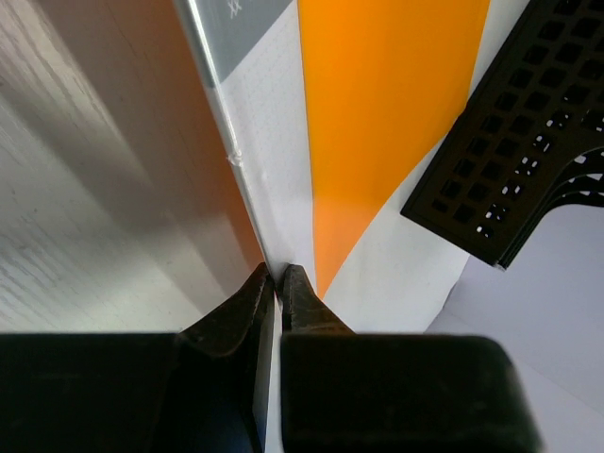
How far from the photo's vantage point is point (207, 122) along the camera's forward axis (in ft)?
0.431

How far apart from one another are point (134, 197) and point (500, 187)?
0.284 m

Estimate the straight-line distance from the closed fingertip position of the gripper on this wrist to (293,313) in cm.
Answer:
5.8

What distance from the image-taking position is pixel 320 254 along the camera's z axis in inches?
9.26

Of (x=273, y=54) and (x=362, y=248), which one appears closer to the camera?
(x=273, y=54)

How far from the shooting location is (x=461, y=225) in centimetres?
31.5

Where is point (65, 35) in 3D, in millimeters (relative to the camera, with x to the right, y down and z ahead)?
(-55, -47, 88)

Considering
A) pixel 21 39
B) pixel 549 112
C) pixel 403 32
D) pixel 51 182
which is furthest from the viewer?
pixel 549 112

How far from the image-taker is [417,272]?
1.711 ft

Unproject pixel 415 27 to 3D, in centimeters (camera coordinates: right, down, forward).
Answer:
(6.2, -10.4, 18.9)

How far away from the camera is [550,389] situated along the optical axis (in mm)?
919

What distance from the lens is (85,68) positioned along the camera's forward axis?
0.095 m

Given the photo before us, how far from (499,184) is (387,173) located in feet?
0.361

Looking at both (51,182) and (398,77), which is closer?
(51,182)

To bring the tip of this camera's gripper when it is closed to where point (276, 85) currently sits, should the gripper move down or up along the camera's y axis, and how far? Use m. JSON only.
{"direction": "up", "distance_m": 0.065}

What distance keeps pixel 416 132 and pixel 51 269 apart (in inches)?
9.23

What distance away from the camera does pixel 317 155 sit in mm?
175

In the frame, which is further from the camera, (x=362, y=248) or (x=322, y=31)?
(x=362, y=248)

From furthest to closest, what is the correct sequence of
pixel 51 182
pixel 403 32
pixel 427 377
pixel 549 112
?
1. pixel 549 112
2. pixel 403 32
3. pixel 51 182
4. pixel 427 377

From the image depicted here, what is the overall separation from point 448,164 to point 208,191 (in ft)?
0.810

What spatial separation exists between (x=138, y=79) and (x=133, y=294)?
0.274 feet

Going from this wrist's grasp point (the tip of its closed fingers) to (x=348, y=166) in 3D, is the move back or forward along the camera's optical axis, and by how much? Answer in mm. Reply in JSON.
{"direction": "forward", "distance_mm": 58}

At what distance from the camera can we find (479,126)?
1.020 feet

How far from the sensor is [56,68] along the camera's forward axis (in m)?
0.090

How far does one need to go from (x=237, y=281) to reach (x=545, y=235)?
691 millimetres

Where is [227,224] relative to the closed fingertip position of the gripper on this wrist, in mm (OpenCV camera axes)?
(-25, -19, 19)

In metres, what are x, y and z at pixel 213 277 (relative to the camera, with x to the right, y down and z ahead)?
(-0.040, 0.023, 0.182)
